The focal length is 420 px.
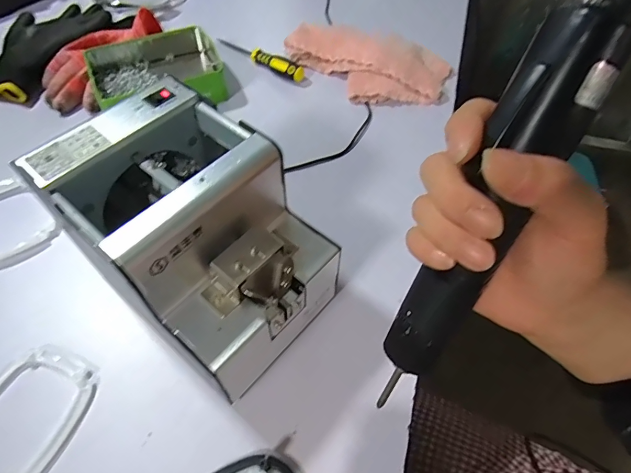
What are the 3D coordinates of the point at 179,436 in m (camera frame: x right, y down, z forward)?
(-0.101, 0.148, 0.308)

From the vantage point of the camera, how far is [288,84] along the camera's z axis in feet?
1.80

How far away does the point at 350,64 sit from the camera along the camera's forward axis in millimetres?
537

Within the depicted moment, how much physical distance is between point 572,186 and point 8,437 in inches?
15.63

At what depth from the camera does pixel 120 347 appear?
34.2 cm

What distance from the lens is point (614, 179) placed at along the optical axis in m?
1.29

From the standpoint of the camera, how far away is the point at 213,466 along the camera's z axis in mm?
298

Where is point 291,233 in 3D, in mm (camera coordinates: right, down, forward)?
(-18, -2, 316)

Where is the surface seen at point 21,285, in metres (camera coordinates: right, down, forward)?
(-0.273, 0.045, 0.386)

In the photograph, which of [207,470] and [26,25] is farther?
[26,25]

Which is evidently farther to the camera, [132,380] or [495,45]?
[495,45]

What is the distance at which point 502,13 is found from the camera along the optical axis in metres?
1.04

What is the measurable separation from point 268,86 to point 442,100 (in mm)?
228

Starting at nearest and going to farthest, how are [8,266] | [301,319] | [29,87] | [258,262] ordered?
[258,262] < [301,319] < [8,266] < [29,87]

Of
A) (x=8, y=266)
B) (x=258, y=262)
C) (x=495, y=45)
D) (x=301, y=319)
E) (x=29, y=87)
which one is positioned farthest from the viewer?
(x=495, y=45)

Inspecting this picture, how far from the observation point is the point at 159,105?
30.2 cm

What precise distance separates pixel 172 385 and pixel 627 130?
150.8 cm

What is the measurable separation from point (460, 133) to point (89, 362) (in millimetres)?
326

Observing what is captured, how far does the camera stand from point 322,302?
340mm

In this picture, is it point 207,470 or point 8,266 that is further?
point 8,266

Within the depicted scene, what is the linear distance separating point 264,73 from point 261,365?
1.287 feet

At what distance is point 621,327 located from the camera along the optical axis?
0.24 metres

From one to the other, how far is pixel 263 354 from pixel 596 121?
1.39 metres
